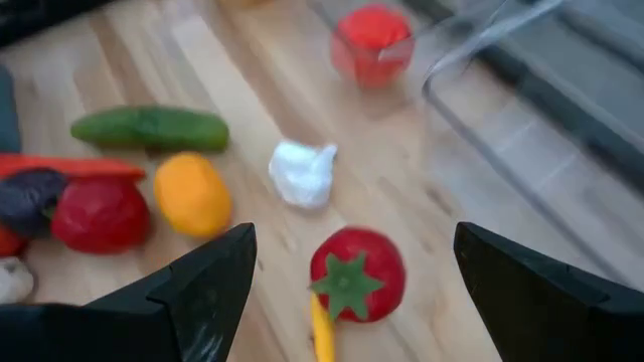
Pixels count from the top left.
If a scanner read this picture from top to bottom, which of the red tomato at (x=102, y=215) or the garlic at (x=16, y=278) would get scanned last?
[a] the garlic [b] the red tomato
[a] the garlic
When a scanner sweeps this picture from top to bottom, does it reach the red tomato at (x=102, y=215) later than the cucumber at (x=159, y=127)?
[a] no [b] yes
[b] yes
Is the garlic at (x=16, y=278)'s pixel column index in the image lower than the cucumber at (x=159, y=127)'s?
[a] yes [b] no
[a] yes
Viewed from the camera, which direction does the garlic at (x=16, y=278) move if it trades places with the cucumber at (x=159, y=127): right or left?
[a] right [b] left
[a] right
